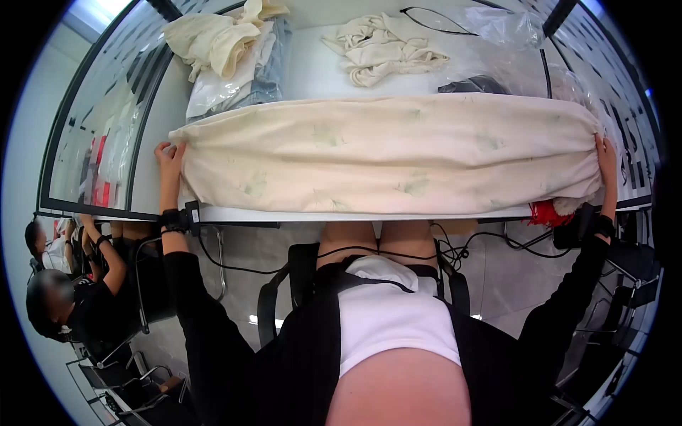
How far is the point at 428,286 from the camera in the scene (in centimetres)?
43.8

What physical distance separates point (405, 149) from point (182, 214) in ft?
1.390

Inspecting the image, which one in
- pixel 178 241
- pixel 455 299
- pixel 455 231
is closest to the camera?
pixel 178 241

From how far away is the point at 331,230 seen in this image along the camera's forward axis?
0.560m

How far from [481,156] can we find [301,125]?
0.311 metres

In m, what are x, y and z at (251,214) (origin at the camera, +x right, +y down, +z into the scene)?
(-0.164, 0.007, 0.408)

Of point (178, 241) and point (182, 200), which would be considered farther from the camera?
point (182, 200)

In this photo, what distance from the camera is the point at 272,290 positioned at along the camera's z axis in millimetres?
498

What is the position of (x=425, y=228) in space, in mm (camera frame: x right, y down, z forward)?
(239, 48, 549)

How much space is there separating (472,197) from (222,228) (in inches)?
46.55

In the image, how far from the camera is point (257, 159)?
0.369 m

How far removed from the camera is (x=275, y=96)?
33.9 cm

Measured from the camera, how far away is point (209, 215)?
396mm

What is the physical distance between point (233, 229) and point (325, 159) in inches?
37.24

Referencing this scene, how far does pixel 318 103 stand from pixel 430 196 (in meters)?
0.245

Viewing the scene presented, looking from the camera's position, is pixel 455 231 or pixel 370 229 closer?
pixel 370 229

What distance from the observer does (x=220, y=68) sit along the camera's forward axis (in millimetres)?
286

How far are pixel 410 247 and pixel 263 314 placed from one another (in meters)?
0.402

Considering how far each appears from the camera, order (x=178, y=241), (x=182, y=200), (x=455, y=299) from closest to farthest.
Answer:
1. (x=178, y=241)
2. (x=182, y=200)
3. (x=455, y=299)

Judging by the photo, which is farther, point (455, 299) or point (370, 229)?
point (370, 229)

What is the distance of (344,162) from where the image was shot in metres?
0.358

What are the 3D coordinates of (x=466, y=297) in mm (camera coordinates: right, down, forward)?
(299, 198, 407)

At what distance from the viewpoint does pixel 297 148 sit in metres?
0.359
